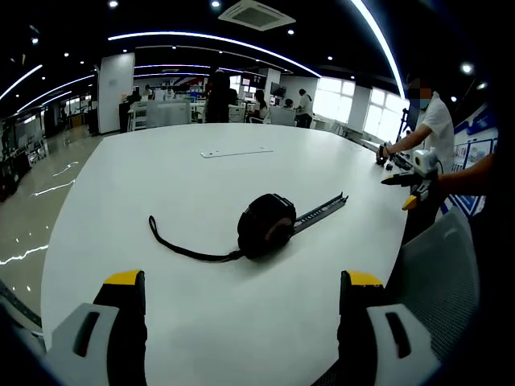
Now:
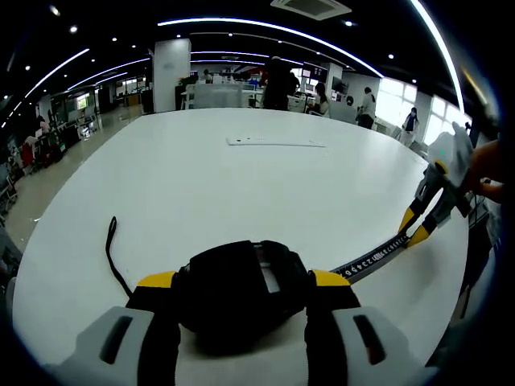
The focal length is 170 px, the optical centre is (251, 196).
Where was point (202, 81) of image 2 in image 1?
[145, 97]
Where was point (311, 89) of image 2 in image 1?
[250, 96]
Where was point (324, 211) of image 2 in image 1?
[285, 191]
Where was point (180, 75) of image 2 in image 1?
[124, 92]
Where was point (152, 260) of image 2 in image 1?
[198, 233]
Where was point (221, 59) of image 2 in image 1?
[162, 72]
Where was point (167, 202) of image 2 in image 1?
[186, 200]
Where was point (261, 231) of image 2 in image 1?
hidden
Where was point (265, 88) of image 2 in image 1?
[208, 100]
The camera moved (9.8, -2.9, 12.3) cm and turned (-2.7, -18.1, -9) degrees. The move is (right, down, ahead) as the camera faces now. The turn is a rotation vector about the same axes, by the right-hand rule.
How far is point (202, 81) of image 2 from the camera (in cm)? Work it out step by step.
Match in image 1: (145, 97)
Lens distortion: too large to triangulate
Estimated depth ≈ 459.1 cm
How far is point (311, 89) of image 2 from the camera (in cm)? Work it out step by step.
Match in image 1: (250, 96)
Lens distortion: too large to triangulate
Estimated depth ≈ 323.9 cm
